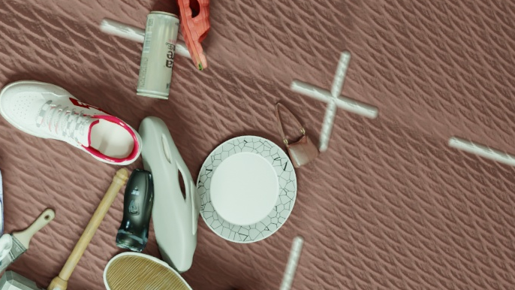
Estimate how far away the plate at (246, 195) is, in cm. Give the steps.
Opposite edges: (246, 135), (246, 243)
Physical size across the line of sight: about 19.3 cm
Size in the image = 243 - 135 = 108 px
Focal length: about 690 px
Depth = focal length * physical size / size in the image = 690 * 19.3 / 108 = 123.3 cm
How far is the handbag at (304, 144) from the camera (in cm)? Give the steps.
Opposite edges: (277, 101), (308, 163)
Physical size across the line of sight: about 12.3 cm
Size in the image = sqrt((308 - 277)^2 + (163 - 101)^2) = 69 px
Depth = focal length * physical size / size in the image = 690 * 12.3 / 69 = 123.0 cm
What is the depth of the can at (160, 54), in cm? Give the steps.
Opposite edges: (164, 12), (152, 97)
Physical size across the line of sight: about 14.2 cm
Size in the image = sqrt((164 - 152)^2 + (97 - 12)^2) = 86 px
Depth = focal length * physical size / size in the image = 690 * 14.2 / 86 = 113.9 cm
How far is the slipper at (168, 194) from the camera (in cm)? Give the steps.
Opposite edges: (160, 118), (184, 272)
Physical size across the line of sight: about 26.0 cm
Size in the image = sqrt((184 - 160)^2 + (272 - 118)^2) = 156 px
Depth = focal length * physical size / size in the image = 690 * 26.0 / 156 = 115.0 cm
